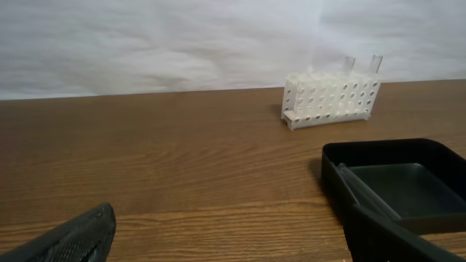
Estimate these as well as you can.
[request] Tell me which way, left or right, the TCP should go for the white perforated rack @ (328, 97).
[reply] right
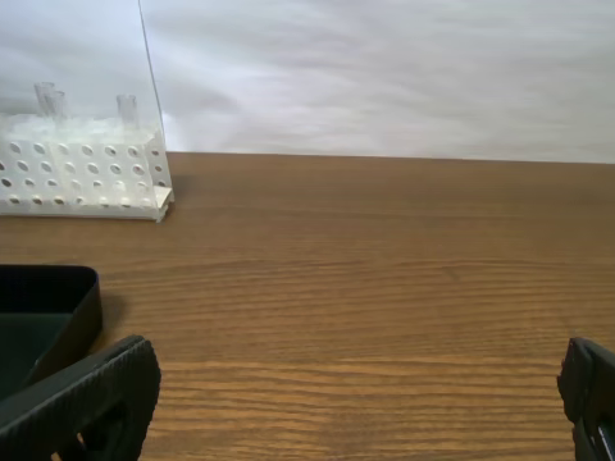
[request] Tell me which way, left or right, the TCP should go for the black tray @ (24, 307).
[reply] left
